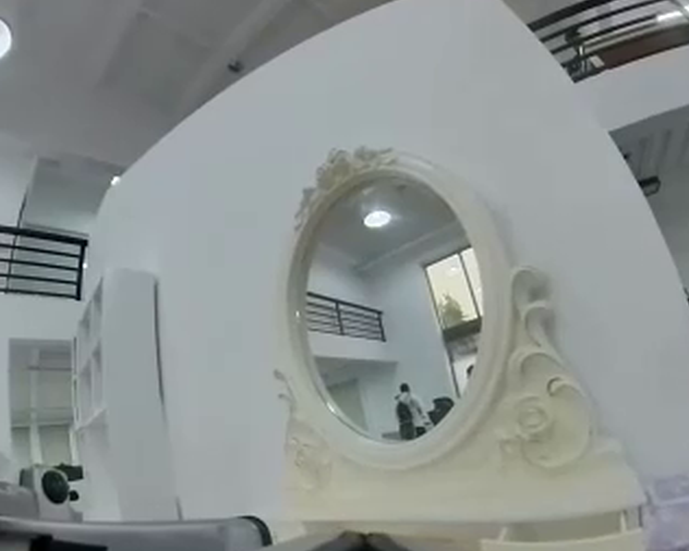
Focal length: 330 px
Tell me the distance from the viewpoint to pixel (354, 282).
approx. 30 in
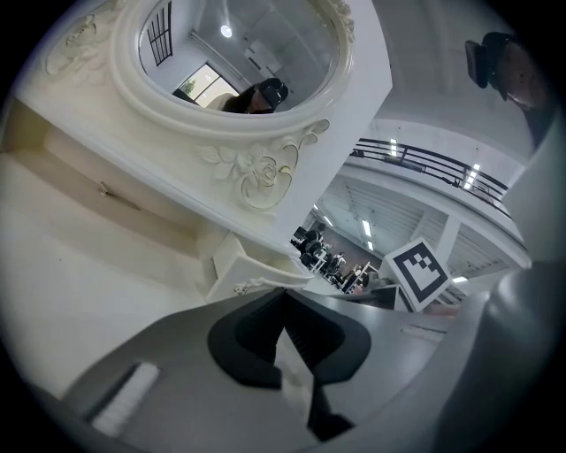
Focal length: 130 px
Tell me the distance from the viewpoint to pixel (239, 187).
approx. 10 in
